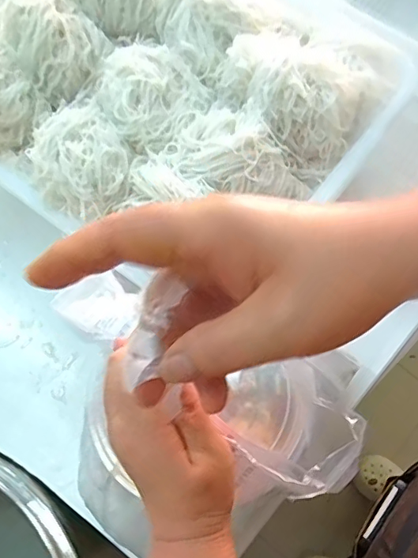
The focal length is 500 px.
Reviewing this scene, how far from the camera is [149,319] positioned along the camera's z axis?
0.729ft

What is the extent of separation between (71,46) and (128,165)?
0.469 ft

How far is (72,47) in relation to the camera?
60.4 centimetres

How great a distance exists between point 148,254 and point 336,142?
39.7cm

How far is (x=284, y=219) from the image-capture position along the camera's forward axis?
0.19 metres

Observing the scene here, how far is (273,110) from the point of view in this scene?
1.731 feet

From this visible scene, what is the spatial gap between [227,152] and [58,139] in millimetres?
171

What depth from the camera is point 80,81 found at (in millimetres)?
613

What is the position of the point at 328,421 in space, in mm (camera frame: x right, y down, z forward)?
(128, 153, 497)

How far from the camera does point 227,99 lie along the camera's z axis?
562mm

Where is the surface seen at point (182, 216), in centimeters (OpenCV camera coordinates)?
(-0.7, -1.9, 18.9)

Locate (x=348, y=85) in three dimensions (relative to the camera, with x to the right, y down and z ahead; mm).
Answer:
(144, -183, 532)

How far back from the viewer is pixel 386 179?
71.7 centimetres

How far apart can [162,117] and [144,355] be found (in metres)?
0.39

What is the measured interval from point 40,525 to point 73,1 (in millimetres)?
568

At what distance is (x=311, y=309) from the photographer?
0.18 m

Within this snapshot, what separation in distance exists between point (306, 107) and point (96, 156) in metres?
0.21

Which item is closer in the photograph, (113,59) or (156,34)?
(113,59)

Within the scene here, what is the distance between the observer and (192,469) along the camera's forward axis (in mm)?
260
